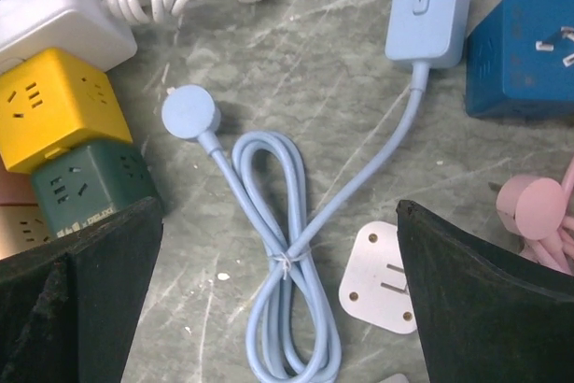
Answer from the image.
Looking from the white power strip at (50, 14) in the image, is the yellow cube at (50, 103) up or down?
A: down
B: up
A
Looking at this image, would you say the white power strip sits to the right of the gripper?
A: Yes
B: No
B
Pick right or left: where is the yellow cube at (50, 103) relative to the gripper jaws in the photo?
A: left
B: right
A
